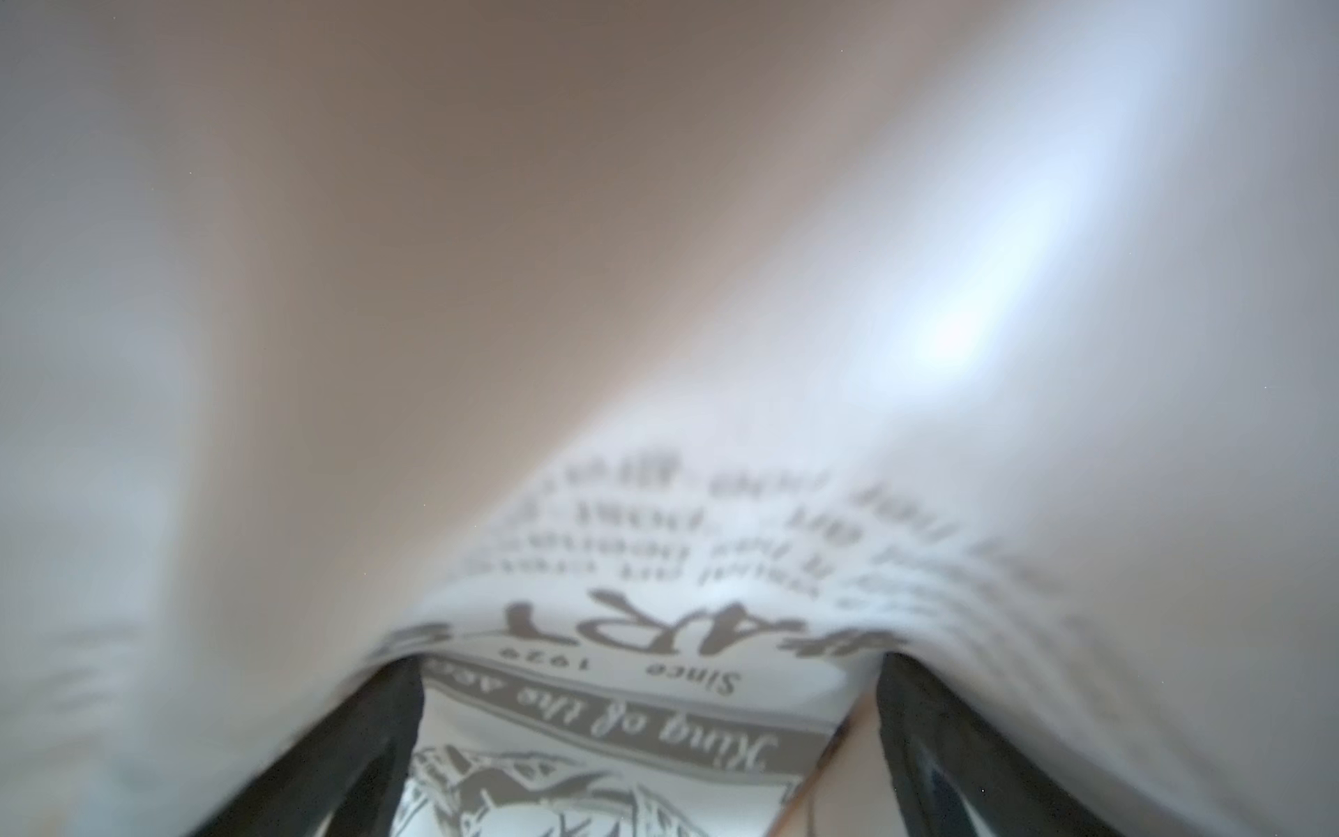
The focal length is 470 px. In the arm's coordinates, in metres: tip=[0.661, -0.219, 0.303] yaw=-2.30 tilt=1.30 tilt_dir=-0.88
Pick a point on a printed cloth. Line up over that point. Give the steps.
Printed cloth: at (653, 723)
Spot straight below the gripper: (655, 675)
Error right in the image ≈ 0.006 m
Error up in the image ≈ -0.005 m
Image right, in the arm's axes = (cos(yaw), sin(yaw)) = (cos(-2.30), sin(-2.30)) = (-0.666, -0.746)
Image up, in the arm's axes = (-sin(yaw), cos(yaw)) = (0.746, -0.666)
Move = error right × image right + error up × image up = 0.006 × (-0.666, -0.746) + (-0.005) × (0.746, -0.666) = (-0.008, -0.001) m
Goal = tip + move = (0.661, -0.219) + (-0.008, -0.001) = (0.653, -0.220) m
Length of the move = √((-0.008)² + (-0.001)²) = 0.008 m
Lined up already (within 0.02 m)? 0.008 < 0.02, so yes
